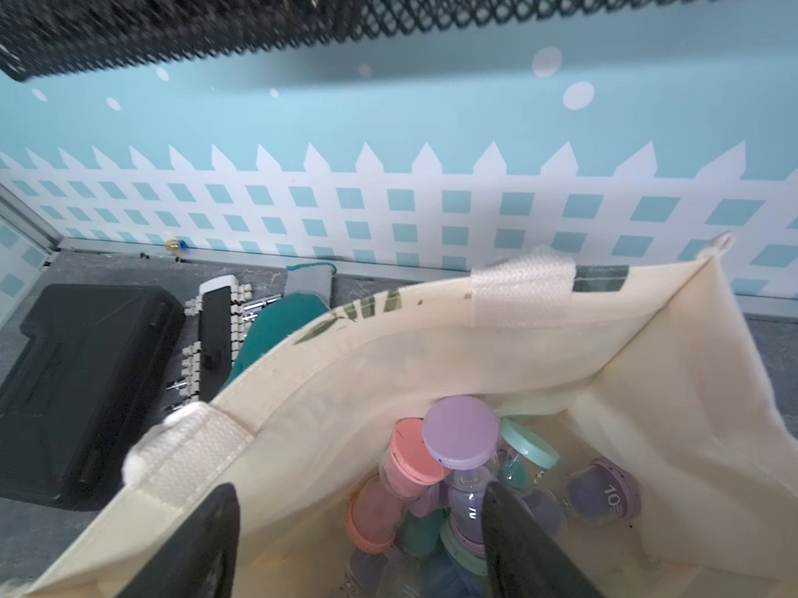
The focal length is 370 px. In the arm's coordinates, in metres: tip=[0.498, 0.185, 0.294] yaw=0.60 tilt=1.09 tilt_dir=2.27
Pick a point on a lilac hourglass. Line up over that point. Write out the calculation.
Lilac hourglass: at (461, 434)
Going straight down, the gripper lands at: (418, 563)
Error right in the image: about 0.035 m
Error up in the image: about 0.053 m
Image right, in the arm's axes = (cos(yaw), sin(yaw)) = (cos(0.60), sin(0.60)) = (0.825, 0.565)
Image up, in the arm's axes = (-sin(yaw), cos(yaw)) = (-0.565, 0.825)
Move = error right * image right + error up * image up = 0.035 * (0.825, 0.565) + 0.053 * (-0.565, 0.825) = (-0.001, 0.064) m
Goal = tip + move = (0.498, 0.185) + (-0.001, 0.064) = (0.497, 0.249) m
Length of the move = sqrt((-0.001)^2 + 0.064^2) = 0.064 m
Lined up before the move (within 0.02 m)? 0.064 >= 0.02, so no
